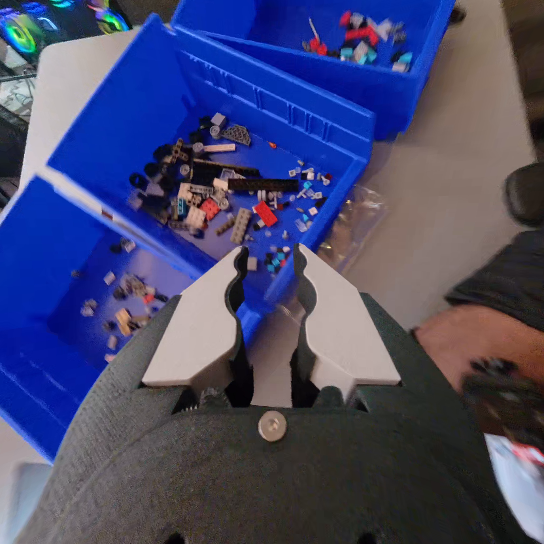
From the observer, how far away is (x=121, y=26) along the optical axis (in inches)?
43.87

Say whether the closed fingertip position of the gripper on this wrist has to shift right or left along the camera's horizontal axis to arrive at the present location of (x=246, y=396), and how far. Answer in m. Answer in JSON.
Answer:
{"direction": "left", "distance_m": 0.032}

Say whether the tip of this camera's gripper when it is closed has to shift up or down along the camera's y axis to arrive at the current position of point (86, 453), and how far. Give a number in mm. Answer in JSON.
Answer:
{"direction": "down", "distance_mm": 55}

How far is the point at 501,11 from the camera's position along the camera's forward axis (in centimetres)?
32.1

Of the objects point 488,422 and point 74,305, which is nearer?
point 488,422

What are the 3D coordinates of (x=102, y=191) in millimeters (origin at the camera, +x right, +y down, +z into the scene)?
(-214, -102, 289)

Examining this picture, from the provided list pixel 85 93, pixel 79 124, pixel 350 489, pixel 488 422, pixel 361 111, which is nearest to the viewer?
pixel 350 489

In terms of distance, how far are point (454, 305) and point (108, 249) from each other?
0.444 metres

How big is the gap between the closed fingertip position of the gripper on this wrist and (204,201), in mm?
219

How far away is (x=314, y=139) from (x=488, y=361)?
0.266 metres

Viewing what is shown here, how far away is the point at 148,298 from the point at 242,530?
12.78 inches

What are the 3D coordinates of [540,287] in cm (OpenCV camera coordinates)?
(20.5, 1.2, 17.5)

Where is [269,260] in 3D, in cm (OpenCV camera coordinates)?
(-0.3, -1.6, 30.1)

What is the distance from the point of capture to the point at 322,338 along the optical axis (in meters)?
0.075

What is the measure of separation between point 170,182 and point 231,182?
0.310ft

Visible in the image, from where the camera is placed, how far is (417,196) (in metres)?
0.298

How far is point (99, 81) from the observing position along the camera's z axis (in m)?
0.394

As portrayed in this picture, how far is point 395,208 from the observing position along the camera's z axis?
0.982 ft

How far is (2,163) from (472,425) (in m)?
2.028

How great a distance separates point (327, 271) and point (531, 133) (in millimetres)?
1595

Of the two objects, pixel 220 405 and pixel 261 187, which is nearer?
pixel 220 405

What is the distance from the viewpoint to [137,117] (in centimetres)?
30.0

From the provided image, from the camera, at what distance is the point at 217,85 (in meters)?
0.293

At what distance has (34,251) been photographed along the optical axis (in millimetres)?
283

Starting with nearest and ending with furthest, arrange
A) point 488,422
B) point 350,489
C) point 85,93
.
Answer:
point 350,489 → point 488,422 → point 85,93

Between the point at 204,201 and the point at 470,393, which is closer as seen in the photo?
the point at 470,393

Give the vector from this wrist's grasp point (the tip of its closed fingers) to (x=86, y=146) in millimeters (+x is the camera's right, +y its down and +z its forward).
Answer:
(-221, -133, 119)
